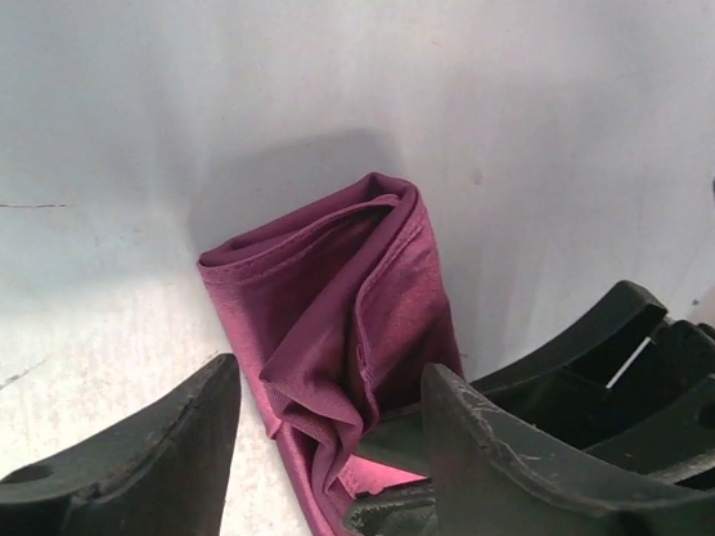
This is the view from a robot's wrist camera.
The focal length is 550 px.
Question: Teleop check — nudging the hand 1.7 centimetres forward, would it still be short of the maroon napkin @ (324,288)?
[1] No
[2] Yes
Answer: 2

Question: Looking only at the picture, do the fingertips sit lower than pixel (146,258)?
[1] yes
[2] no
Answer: 1

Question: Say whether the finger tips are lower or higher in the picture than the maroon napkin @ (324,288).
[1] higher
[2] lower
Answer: 2

